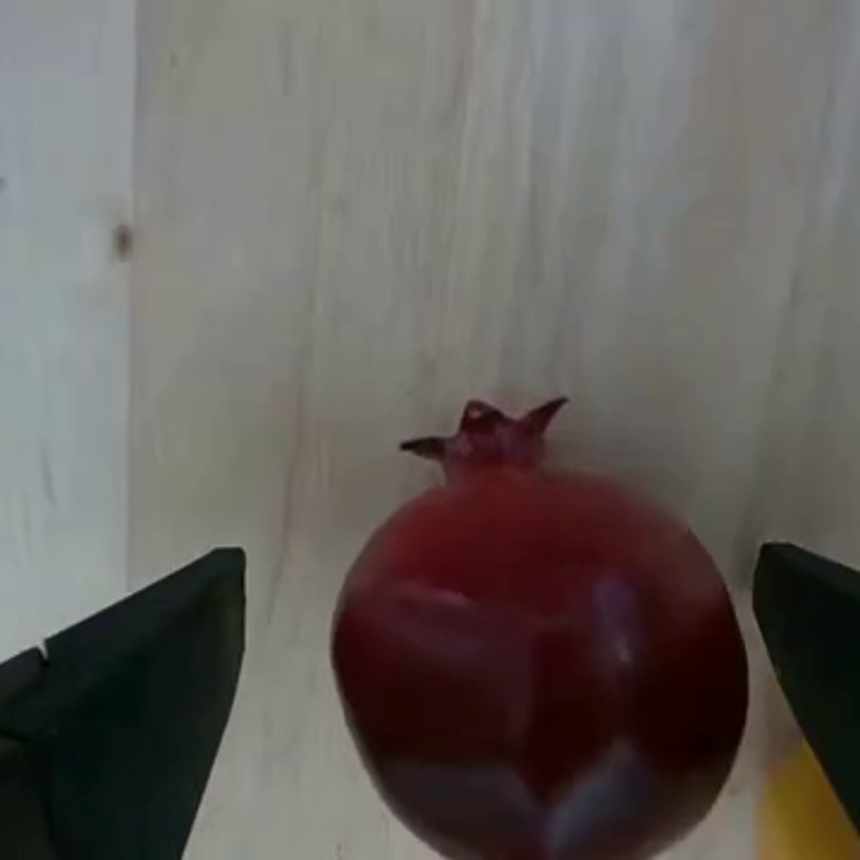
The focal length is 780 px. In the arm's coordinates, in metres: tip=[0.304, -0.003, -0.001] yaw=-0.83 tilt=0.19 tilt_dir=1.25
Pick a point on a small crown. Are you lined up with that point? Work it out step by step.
Small crown: pixel (486, 443)
Going straight down, the gripper lands at: (498, 572)
Offset right in the image ~ -0.001 m
Offset up in the image ~ 0.020 m
Image right, in the arm's axes = (cos(yaw), sin(yaw)) = (cos(-0.83), sin(-0.83)) = (0.675, -0.738)
Image up, in the arm's axes = (-sin(yaw), cos(yaw)) = (0.738, 0.675)
Move = offset right * image right + offset up * image up = -0.001 * (0.675, -0.738) + 0.020 * (0.738, 0.675) = (0.014, 0.014) m
New position = tip + move = (0.304, -0.003) + (0.014, 0.014) = (0.318, 0.011) m
Length of the move = sqrt(0.014**2 + 0.014**2) = 0.01980 m
Lined up (within 0.02 m)? 0.01980 < 0.02, so yes
